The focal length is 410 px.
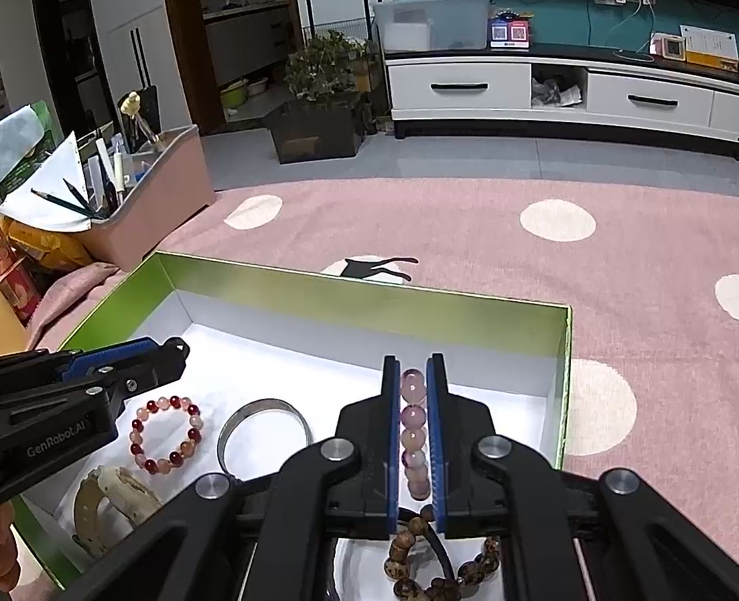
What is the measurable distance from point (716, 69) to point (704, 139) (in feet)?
1.225

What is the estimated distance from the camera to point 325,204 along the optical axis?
0.434 m

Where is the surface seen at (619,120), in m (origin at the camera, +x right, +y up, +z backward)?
(1.019, 0.731, -1.353)

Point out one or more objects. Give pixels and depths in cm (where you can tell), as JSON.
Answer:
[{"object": "pale pink bead bracelet", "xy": [414, 434]}, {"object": "pink rug", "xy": [655, 256], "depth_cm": 28.6}, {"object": "long white cabinet", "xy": [589, 98], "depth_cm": 134.0}]

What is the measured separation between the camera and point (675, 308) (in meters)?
0.242

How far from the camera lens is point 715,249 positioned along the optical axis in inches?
10.88

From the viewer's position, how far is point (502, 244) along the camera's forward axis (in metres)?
0.337

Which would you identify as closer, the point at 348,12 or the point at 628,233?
the point at 628,233

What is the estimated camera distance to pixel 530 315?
0.592ft

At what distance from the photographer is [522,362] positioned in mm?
202

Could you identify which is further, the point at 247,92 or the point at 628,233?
the point at 247,92

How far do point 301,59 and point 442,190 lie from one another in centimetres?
163.6

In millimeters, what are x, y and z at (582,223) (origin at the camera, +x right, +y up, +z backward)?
(195, 69, -339)

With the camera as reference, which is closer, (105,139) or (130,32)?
(105,139)

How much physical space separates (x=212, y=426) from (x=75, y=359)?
102 millimetres

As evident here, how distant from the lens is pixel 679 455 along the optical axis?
16.6 centimetres

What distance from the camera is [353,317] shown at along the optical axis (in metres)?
0.228

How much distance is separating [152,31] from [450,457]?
9.528ft
